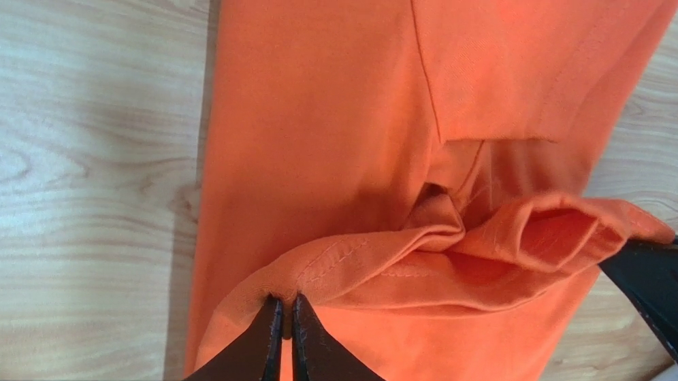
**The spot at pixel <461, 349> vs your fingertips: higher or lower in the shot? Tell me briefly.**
The spot at pixel <461, 349> is lower in the shot.

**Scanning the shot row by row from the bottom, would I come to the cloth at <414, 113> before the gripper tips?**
No.

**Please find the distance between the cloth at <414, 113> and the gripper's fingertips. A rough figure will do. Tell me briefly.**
9 cm in a straight line.

